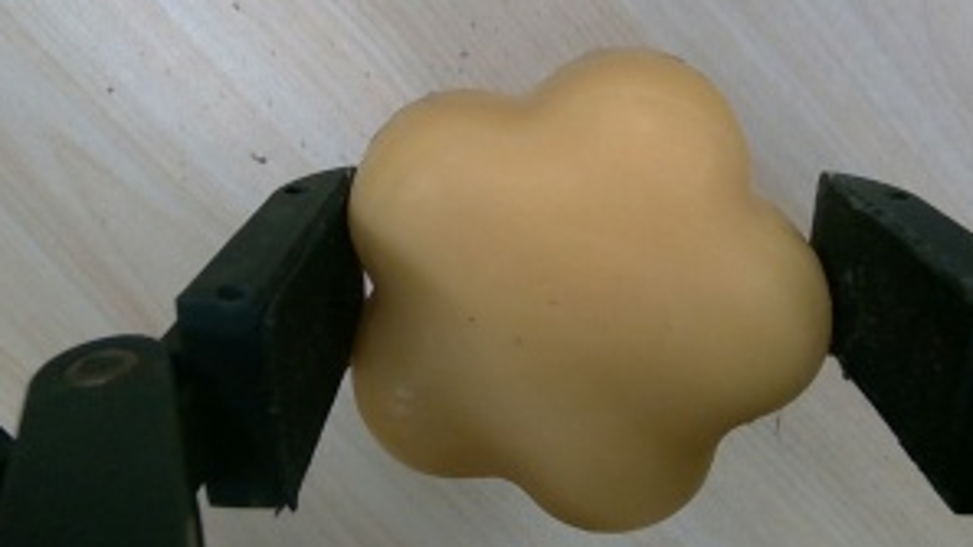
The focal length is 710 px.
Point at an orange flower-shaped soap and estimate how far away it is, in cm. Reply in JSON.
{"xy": [597, 316], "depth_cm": 7.5}
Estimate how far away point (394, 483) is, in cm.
18.0
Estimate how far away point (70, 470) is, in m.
0.053
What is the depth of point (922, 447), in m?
0.073
